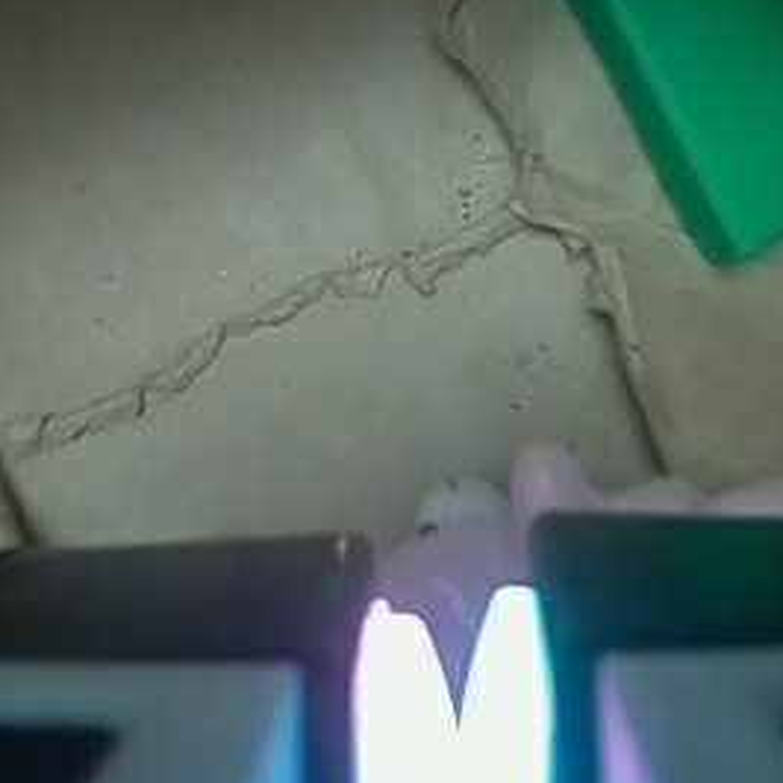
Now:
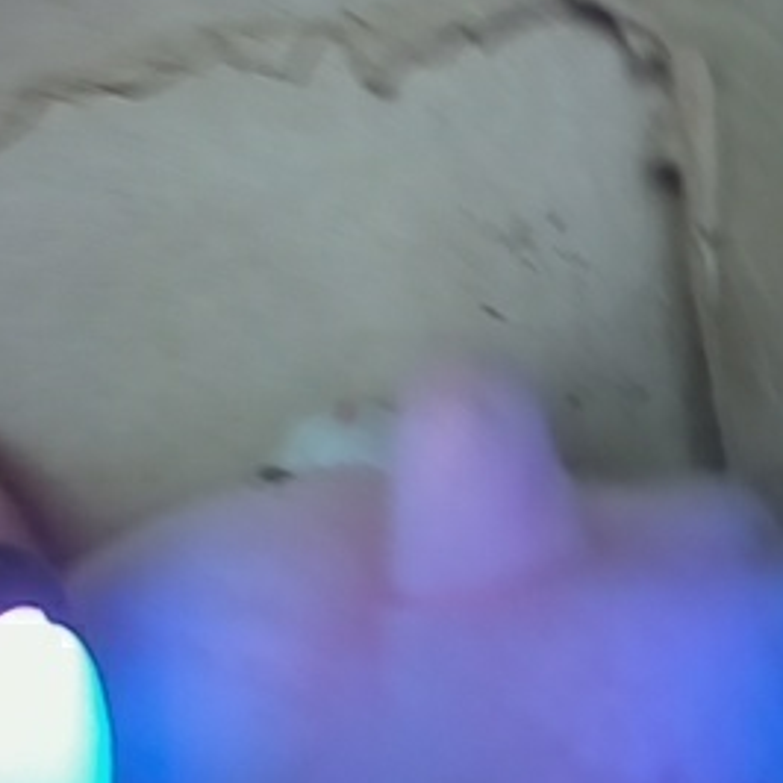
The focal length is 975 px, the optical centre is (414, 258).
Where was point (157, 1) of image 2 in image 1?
[286, 264]
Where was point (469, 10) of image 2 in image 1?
[473, 238]
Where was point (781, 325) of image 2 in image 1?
[679, 383]
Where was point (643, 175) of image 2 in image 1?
[587, 312]
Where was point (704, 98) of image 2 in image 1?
[613, 264]
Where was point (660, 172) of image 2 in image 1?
[598, 313]
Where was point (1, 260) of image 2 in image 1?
[224, 439]
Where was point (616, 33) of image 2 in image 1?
[559, 237]
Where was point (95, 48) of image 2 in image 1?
[254, 300]
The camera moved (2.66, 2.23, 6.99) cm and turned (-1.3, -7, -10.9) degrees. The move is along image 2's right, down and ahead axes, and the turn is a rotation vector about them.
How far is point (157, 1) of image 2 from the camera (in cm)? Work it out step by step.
In image 1: (286, 264)
Lens distortion: small
Corrected for the turn = (286, 264) rotated by (1.3, 7, 10.9) degrees = (408, 229)
Shift in x = 408 - 157 = 251 px
Pixels from centre = 408 - 414 = -6 px
Depth = (focal length * move right - pixels from centre * move ahead) / shift = (975 * 2.66 - (-6) * 6.99) / 251 = (2593.5 - (-41.94)) / 251 = 2635.44 / 251 = 10.5 cm
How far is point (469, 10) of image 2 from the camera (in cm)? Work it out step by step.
In image 1: (473, 238)
Lens distortion: small
Corrected for the turn = (473, 238) rotated by (1.3, 7, 10.9) degrees = (598, 239)
Shift in y = 239 - 10 = 229 px
Pixels from centre = 239 - 258 = -19 px
Depth = (focal length * move down - pixels from centre * move ahead) / shift = (975 * 2.23 - (-19) * 6.99) / 229 = (2174.25 - (-132.81)) / 229 = 2307.06 / 229 = 10.1 cm
